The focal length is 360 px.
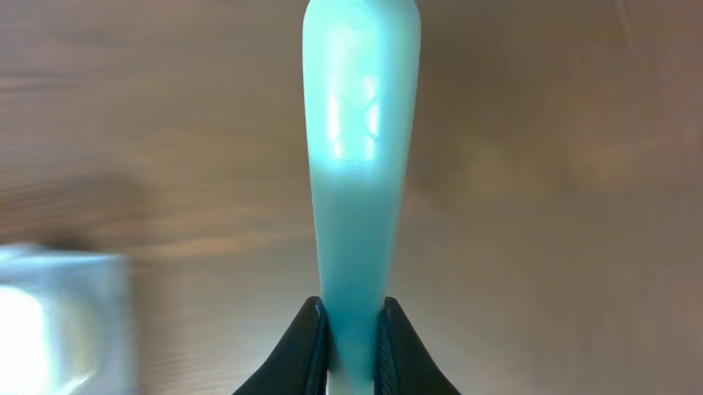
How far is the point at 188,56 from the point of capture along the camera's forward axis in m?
0.326

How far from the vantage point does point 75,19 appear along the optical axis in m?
0.344

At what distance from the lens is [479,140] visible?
0.287m

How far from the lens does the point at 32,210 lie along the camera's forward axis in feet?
1.101

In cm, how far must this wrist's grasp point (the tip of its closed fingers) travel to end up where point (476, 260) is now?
21.2

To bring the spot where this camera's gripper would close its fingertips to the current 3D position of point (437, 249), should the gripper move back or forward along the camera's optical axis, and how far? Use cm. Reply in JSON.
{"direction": "forward", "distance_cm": 19.0}

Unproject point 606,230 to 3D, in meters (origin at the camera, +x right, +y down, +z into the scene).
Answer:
(0.197, 0.027, 0.270)

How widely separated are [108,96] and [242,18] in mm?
147

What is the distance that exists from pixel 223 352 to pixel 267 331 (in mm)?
43

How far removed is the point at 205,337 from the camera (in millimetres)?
305

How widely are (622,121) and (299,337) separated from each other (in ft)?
1.031

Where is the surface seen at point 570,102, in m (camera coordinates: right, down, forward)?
(0.176, -0.074, 0.280)

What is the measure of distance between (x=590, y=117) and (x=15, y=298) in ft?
1.523

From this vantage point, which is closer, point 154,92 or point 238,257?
point 238,257

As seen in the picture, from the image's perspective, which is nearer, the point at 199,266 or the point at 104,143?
the point at 199,266

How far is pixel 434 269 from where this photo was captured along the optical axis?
0.933 feet

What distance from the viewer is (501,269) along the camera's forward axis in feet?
0.911

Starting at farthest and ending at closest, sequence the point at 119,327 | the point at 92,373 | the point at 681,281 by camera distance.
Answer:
the point at 119,327 > the point at 92,373 > the point at 681,281

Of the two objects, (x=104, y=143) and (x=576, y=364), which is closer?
(x=576, y=364)

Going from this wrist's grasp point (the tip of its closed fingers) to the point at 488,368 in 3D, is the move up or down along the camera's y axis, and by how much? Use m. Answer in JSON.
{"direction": "down", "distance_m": 0.098}

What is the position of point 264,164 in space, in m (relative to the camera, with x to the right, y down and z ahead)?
(-0.073, -0.028, 0.309)

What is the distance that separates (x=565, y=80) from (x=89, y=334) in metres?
0.443

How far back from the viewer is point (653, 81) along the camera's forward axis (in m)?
0.273

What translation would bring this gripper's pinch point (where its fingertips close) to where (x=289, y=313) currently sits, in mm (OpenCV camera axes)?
(-49, 63, 202)

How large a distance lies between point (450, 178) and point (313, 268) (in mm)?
134

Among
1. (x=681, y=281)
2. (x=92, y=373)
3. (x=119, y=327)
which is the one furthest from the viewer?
(x=119, y=327)

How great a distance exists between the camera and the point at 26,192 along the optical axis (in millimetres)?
338
